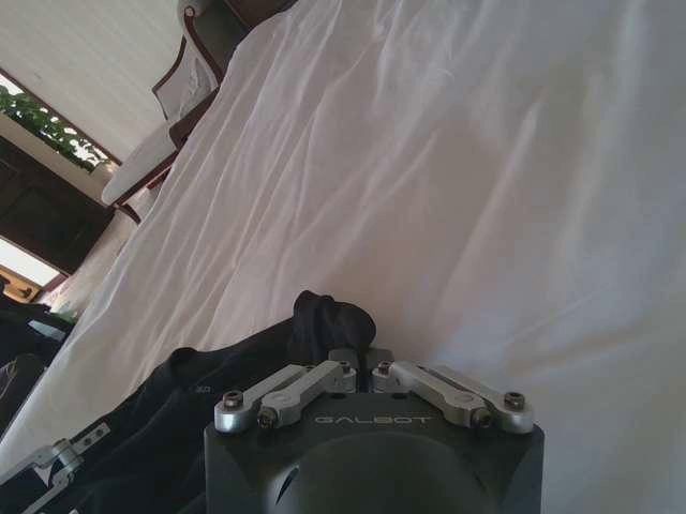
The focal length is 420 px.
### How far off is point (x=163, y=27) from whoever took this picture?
3.158 m

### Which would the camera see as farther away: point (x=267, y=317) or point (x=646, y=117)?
point (x=267, y=317)

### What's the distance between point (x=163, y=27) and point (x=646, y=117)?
3.701 m

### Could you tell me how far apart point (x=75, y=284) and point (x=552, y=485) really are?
4.396 m

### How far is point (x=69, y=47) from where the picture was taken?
3.303 m

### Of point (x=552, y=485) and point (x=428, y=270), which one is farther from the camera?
point (x=428, y=270)

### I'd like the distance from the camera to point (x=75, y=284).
3.791 m

